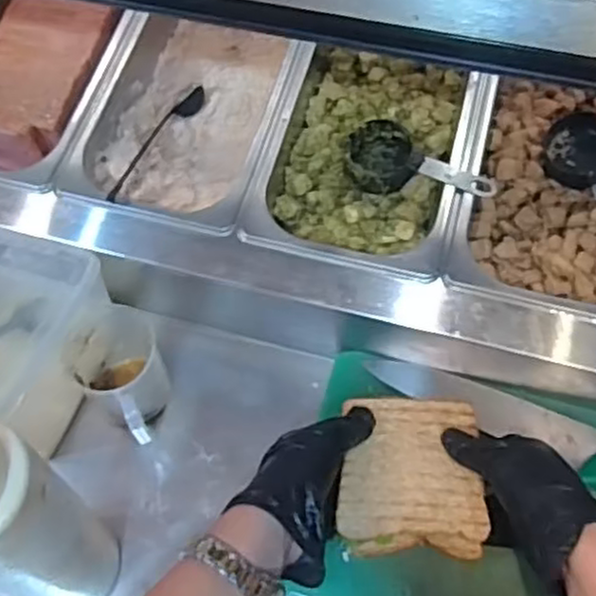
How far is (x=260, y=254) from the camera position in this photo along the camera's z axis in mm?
608

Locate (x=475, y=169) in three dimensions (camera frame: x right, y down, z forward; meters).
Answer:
(0.156, -0.115, 0.627)

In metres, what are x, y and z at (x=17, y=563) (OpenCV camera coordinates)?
(-0.164, 0.154, 0.437)

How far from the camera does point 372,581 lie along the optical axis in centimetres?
55.6

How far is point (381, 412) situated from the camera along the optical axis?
1.825 feet

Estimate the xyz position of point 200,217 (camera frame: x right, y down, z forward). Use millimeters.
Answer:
(-87, -73, 641)

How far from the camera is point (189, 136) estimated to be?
736mm

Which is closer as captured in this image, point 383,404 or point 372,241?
point 383,404

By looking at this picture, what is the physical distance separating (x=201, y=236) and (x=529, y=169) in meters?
0.304

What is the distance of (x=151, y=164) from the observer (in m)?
0.686

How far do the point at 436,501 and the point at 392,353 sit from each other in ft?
0.505

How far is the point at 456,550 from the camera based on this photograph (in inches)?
21.38

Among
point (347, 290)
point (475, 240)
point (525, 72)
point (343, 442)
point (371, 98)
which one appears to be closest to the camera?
point (525, 72)

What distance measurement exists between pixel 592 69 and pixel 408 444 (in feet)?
0.943

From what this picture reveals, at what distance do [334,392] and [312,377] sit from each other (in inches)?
1.46

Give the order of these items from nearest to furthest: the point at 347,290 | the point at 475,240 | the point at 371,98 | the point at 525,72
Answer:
the point at 525,72 < the point at 347,290 < the point at 475,240 < the point at 371,98

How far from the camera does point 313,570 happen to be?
46.2 centimetres

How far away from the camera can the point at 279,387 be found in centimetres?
67.5

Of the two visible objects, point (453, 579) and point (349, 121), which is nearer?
point (453, 579)

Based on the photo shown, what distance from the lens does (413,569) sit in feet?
1.820

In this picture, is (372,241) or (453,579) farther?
(372,241)

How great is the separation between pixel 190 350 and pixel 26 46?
1.149 feet

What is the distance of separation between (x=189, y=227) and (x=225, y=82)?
8.33 inches
